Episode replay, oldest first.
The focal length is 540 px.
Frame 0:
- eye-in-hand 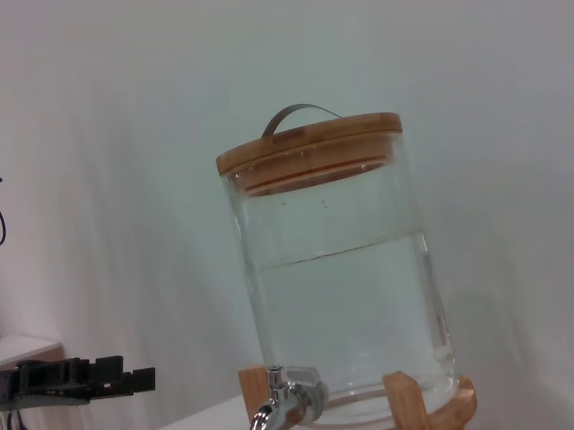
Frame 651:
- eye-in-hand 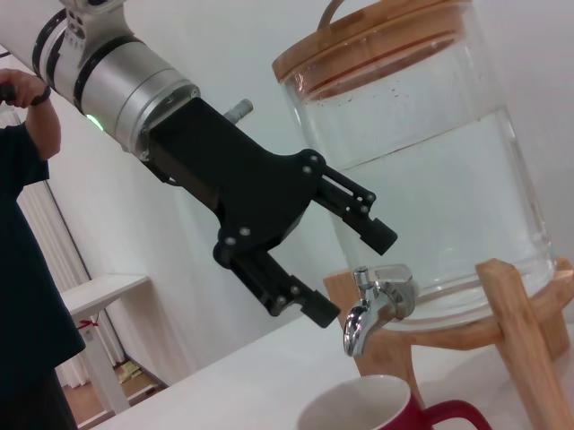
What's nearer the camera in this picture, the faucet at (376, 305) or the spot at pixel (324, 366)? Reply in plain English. For the faucet at (376, 305) versus the spot at pixel (324, 366), closer to the camera is the faucet at (376, 305).
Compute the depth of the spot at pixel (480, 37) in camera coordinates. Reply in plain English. The spot at pixel (480, 37) has a depth from the camera of 38.1cm.
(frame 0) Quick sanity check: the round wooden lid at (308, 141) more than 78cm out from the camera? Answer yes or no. no
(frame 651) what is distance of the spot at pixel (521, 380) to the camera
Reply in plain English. In camera coordinates, the spot at pixel (521, 380) has a depth of 35.6cm.
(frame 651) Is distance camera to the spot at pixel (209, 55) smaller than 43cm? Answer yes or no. no
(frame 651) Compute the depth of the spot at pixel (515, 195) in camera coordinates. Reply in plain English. The spot at pixel (515, 195) has a depth from the camera of 36.9cm.
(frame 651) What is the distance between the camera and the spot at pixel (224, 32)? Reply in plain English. The spot at pixel (224, 32) has a depth from the camera of 87.6cm.
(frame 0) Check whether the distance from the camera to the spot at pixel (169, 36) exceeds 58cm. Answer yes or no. yes
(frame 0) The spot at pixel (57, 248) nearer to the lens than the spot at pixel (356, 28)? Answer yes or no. no
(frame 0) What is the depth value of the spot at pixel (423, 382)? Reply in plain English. The distance between the lens and the spot at pixel (423, 382) is 38.4cm.
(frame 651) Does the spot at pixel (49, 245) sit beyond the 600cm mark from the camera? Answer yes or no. no
